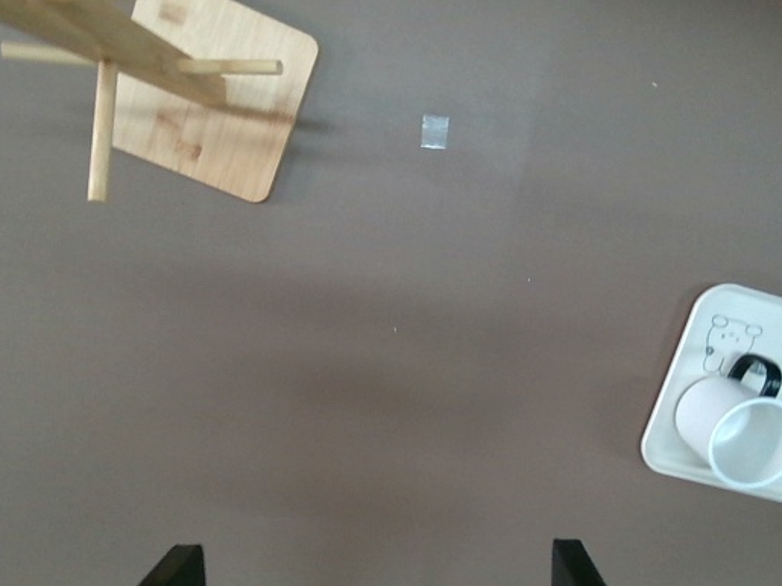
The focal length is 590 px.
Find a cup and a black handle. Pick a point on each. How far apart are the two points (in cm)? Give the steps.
Cup: pixel (743, 431), depth ≈ 64.5 cm
Black handle: pixel (773, 375), depth ≈ 61.1 cm
Difference in the image plane ≈ 6.6 cm
Depth difference = 64.5 - 61.1 = 3.4 cm
Distance = √(difference in the image plane² + depth difference²) = √(6.6² + 3.4²) = 7.4 cm
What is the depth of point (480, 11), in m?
0.54
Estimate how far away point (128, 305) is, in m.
0.59
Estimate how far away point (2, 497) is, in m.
0.63
